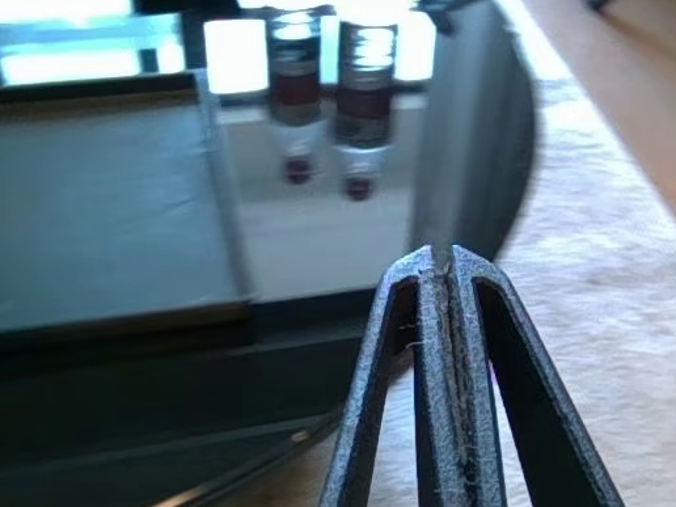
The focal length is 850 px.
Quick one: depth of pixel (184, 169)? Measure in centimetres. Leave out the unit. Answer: 56
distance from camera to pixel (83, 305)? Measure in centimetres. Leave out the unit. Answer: 47
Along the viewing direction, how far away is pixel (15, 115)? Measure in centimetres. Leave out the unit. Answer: 59
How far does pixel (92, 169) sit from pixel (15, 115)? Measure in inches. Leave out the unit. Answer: 3
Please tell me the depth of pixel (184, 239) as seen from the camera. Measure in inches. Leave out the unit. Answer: 20
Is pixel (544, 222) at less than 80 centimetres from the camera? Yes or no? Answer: no
